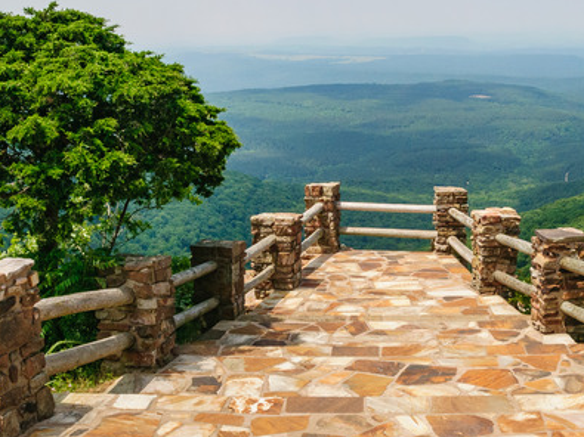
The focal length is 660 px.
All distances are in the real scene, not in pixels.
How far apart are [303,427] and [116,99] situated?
4832 millimetres

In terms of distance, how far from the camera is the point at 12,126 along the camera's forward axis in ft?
25.6

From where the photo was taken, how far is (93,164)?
7.26 m

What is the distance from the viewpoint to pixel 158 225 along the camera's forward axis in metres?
46.8

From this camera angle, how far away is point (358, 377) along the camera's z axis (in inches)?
224

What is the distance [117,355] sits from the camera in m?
6.10

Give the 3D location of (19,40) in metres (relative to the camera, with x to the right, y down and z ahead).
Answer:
(-3.47, -2.32, 9.02)

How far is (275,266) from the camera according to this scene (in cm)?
975

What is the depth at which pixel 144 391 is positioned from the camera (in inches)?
220

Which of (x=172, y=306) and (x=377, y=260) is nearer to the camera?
(x=172, y=306)

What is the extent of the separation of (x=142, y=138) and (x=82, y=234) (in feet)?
4.35

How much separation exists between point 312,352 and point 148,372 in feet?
5.17

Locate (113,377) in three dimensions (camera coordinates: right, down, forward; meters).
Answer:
(-1.49, 1.34, 6.00)

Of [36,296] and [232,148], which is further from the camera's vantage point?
[232,148]

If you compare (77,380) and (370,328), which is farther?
(370,328)

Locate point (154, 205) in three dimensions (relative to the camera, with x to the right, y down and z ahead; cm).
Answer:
(-179, -18, 916)

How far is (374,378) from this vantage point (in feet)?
18.4

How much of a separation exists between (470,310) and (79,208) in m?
4.78

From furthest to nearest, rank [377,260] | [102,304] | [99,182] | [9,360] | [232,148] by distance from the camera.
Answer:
[377,260], [232,148], [99,182], [102,304], [9,360]

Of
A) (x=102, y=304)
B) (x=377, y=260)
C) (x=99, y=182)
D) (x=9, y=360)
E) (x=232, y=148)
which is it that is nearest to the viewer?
(x=9, y=360)

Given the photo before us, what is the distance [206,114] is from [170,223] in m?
39.8

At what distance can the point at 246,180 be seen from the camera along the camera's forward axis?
64.5 m

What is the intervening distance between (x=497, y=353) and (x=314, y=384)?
6.36ft
